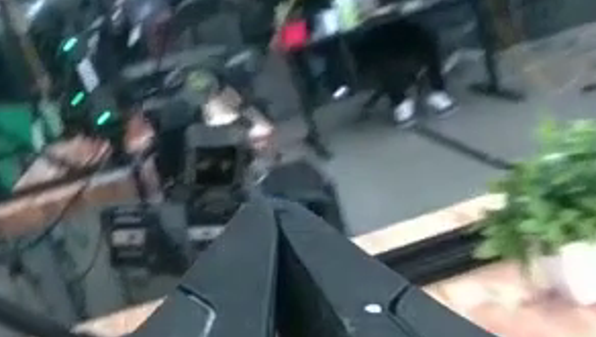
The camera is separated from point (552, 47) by 4.90m.
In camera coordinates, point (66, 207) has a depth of 1.70m.
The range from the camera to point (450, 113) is 4.72m.
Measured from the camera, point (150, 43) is 4.54m away.
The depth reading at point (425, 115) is 4.82m.
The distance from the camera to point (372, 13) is 4.75m.
